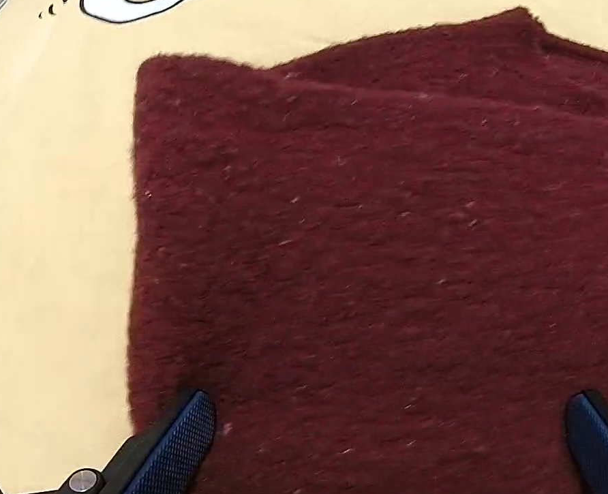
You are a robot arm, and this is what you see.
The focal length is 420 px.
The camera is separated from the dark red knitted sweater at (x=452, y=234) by one hundred seven millimetres.
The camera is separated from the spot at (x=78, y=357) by one hundred fourteen millimetres.
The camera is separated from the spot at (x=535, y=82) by one hundred twenty-three millimetres.
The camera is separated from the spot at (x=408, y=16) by one hundred fifty-one millimetres.
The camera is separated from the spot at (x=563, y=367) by ninety millimetres.
